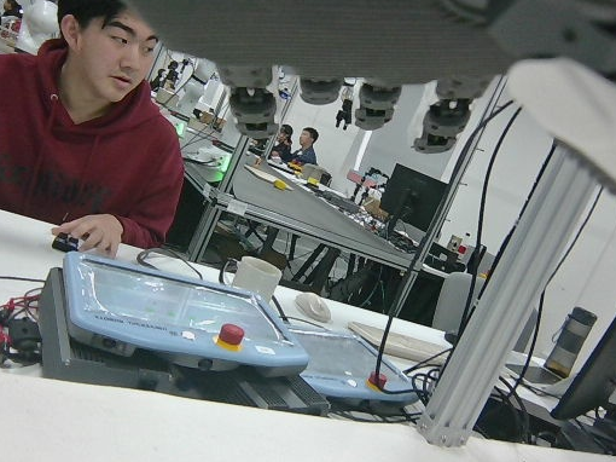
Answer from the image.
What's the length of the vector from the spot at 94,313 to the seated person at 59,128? 27.8 in
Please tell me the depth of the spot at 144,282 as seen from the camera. 29.8 in
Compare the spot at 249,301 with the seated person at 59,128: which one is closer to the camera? The spot at 249,301
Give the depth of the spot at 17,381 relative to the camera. 18.3 in
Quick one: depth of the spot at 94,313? 23.9 in
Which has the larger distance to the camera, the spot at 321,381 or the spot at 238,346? The spot at 321,381
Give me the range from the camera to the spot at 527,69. 3.6 in
